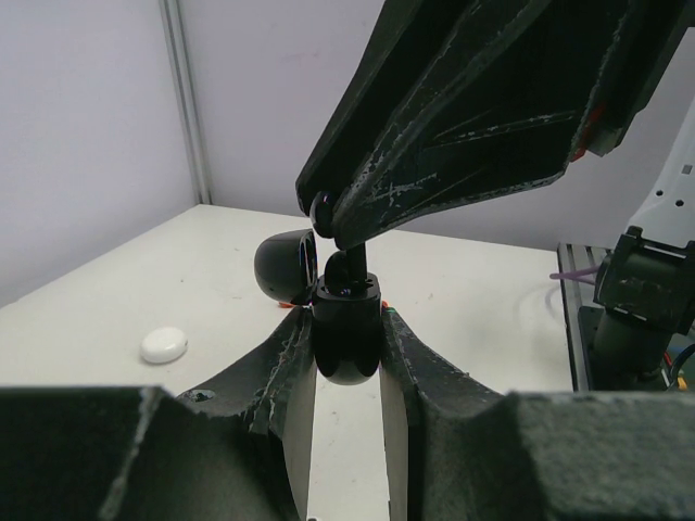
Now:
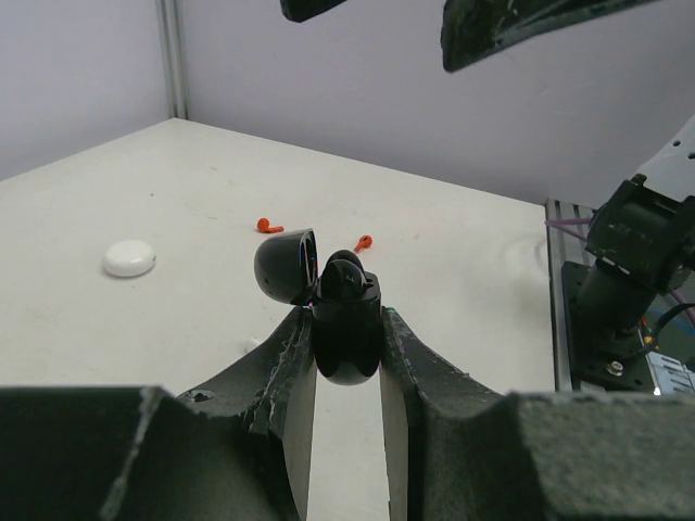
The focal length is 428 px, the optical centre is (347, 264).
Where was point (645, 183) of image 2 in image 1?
[643, 235]
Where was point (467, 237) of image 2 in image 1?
[481, 292]
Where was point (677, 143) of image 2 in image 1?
[659, 193]
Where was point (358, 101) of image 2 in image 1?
hidden
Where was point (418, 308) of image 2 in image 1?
hidden
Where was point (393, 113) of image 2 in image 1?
hidden
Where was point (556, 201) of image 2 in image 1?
[568, 244]
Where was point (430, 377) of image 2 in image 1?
on the gripper
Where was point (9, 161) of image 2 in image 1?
[57, 262]
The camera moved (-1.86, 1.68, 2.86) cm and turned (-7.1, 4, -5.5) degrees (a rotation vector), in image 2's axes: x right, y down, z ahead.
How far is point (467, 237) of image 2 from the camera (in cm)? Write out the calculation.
Match in image 1: (481, 292)
Lens distortion: small
Without the rotation = (481, 292) rotated by (7.1, -4, 5.5) degrees = (448, 250)
Disparity in x = 448 - 467 = -19 px
Pixels from centre = 448 - 347 = 101 px
Depth = (focal length × move right - pixels from centre × move ahead) / disparity = (428 × (-1.86) - 101 × 2.86) / (-19) = (-796.08 - 288.86) / (-19) = -1084.94 / (-19) = 57.1 cm
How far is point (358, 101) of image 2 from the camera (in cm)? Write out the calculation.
Match in image 1: hidden, so can't triangulate
Estimated depth ≈ 73.2 cm
